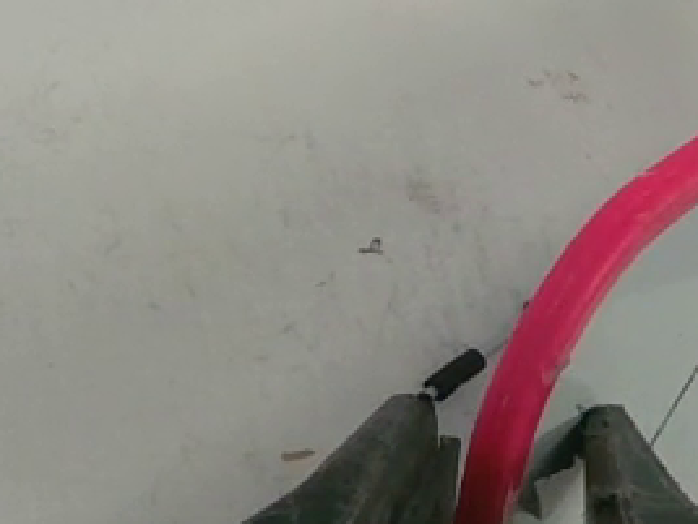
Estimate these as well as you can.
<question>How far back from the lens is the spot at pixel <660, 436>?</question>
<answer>about 0.176 meters</answer>
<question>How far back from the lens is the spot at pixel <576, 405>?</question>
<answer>about 0.136 meters</answer>
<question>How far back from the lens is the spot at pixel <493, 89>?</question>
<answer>about 0.518 meters</answer>
